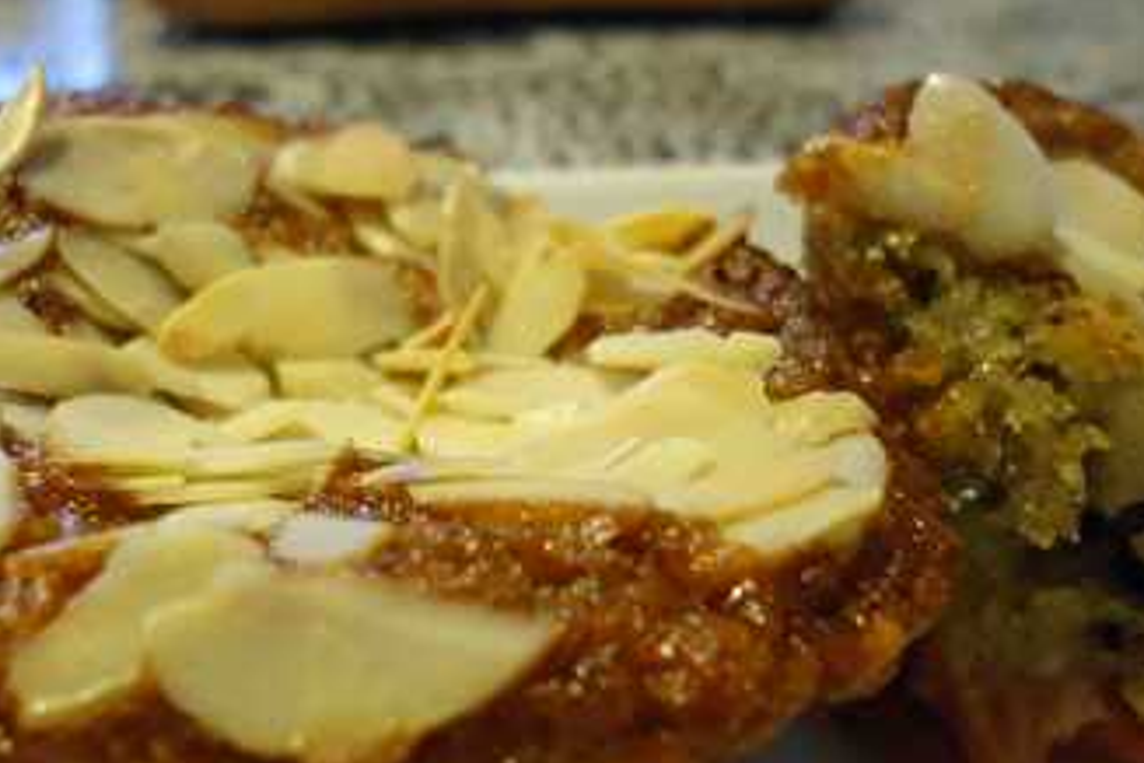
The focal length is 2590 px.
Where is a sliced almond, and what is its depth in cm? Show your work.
Pixel: (334, 666)
Edge pixels: (148, 663), (537, 663)
Apparent size = 537 - 148 = 389 px
Real size ≈ 1.8 cm
Depth = focal length * real size / apparent size = 2590 * 1.8 / 389 = 12.0 cm
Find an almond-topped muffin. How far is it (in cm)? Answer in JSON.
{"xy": [253, 530], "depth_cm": 12.9}
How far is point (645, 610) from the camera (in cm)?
12.6
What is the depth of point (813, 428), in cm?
13.7
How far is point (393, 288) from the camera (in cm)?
16.3
